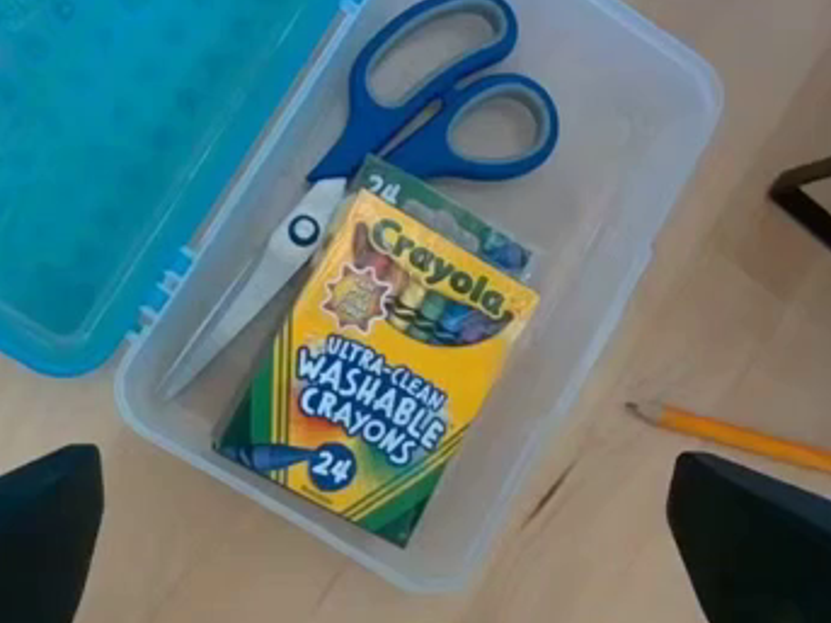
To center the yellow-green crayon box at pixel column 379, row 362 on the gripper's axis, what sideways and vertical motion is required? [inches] right 0.4, then down 1.3
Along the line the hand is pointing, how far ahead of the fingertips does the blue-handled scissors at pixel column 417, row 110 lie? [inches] 8.2
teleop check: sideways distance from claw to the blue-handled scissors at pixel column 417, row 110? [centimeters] right 2.7
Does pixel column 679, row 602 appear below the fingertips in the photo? Yes
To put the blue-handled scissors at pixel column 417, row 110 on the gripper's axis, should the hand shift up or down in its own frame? up
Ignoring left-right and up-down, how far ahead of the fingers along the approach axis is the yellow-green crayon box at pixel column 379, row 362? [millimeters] 144
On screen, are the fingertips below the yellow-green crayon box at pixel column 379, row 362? Yes
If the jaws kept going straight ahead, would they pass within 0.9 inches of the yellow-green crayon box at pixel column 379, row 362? No
